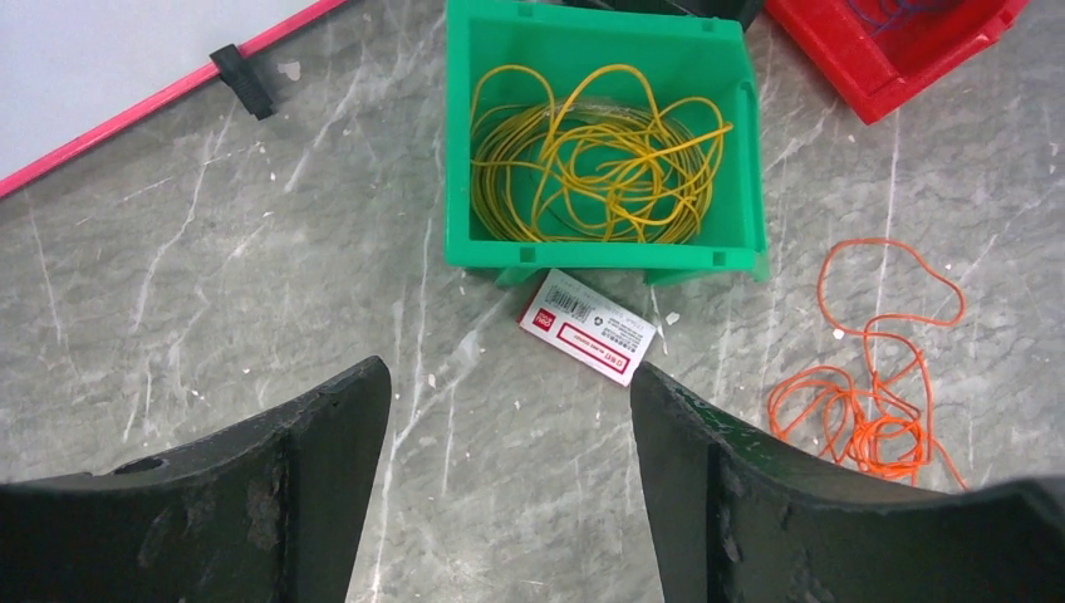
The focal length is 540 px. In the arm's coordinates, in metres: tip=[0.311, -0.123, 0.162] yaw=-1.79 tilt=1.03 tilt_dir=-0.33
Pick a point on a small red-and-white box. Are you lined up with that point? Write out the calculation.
Small red-and-white box: pixel (574, 319)
Where the gripper would land if lowered vertically: (471, 373)
Error right in the image ~ 0.054 m
Error up in the image ~ 0.029 m
Image right, in the arm's axes = (cos(yaw), sin(yaw)) = (cos(-1.79), sin(-1.79)) = (-0.217, -0.976)
Image up, in the arm's axes = (-sin(yaw), cos(yaw)) = (0.976, -0.217)
Move = error right * image right + error up * image up = 0.054 * (-0.217, -0.976) + 0.029 * (0.976, -0.217) = (0.017, -0.059) m
Goal = tip + move = (0.311, -0.123) + (0.017, -0.059) = (0.328, -0.182) m
Distance to move = sqrt(0.017**2 + (-0.059)**2) = 0.061 m
Lined up (within 0.02 m)? 0.061 >= 0.02, so no
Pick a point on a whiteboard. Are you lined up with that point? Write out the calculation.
Whiteboard: pixel (101, 59)
Where the gripper would land if lowered vertically: (471, 373)
Error right in the image ~ -0.178 m
Error up in the image ~ 0.142 m
Image right, in the arm's axes = (cos(yaw), sin(yaw)) = (cos(-1.79), sin(-1.79)) = (-0.217, -0.976)
Image up, in the arm's axes = (-sin(yaw), cos(yaw)) = (0.976, -0.217)
Move = error right * image right + error up * image up = -0.178 * (-0.217, -0.976) + 0.142 * (0.976, -0.217) = (0.177, 0.143) m
Goal = tip + move = (0.311, -0.123) + (0.177, 0.143) = (0.488, 0.020) m
Distance to move = sqrt(0.177**2 + 0.143**2) = 0.228 m
Lined up (within 0.02 m)? 0.228 >= 0.02, so no
